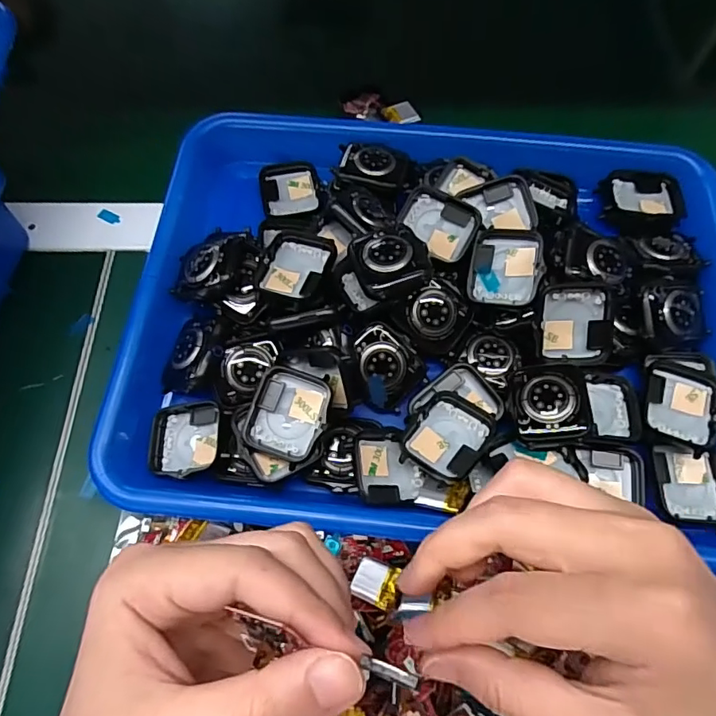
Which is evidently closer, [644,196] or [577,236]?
[577,236]

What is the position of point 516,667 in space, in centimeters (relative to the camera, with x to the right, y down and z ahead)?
(5.1, 10.0, 16.6)

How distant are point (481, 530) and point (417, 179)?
0.221 meters

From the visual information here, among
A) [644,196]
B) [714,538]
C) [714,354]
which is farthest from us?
[644,196]

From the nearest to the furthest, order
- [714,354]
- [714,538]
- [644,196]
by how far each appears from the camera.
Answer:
[714,538] < [714,354] < [644,196]

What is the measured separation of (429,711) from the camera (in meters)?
0.217

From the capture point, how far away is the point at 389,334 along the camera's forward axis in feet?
0.870

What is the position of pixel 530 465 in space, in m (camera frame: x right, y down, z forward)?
(0.062, 0.039, 0.185)

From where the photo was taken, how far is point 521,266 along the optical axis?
275 mm

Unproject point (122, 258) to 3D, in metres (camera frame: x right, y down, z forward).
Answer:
(-0.156, -0.066, 0.343)

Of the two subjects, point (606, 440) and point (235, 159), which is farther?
point (235, 159)

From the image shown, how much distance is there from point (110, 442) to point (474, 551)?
177mm

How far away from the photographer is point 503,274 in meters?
0.279

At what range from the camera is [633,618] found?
140 millimetres

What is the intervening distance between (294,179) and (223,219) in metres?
0.052

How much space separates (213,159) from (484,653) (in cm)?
30.1

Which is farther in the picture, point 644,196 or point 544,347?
point 644,196

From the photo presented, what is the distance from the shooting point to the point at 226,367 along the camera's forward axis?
265mm

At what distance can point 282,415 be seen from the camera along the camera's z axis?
0.838 ft

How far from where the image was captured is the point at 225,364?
0.869 ft

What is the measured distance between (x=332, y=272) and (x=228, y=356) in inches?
2.73

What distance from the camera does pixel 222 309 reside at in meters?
0.274
